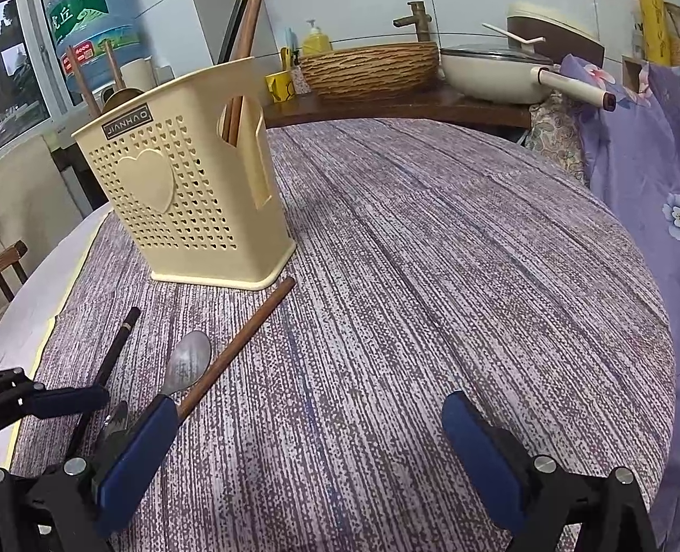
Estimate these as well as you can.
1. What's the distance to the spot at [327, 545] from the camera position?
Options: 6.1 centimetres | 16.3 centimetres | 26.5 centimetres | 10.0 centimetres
10.0 centimetres
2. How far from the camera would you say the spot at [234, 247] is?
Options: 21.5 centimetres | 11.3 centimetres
21.5 centimetres
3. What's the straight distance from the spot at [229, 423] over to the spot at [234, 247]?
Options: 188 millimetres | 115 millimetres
115 millimetres
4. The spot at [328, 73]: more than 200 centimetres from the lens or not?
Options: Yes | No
No
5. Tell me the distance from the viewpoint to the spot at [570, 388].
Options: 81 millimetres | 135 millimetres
135 millimetres
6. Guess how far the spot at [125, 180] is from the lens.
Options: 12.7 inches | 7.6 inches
7.6 inches
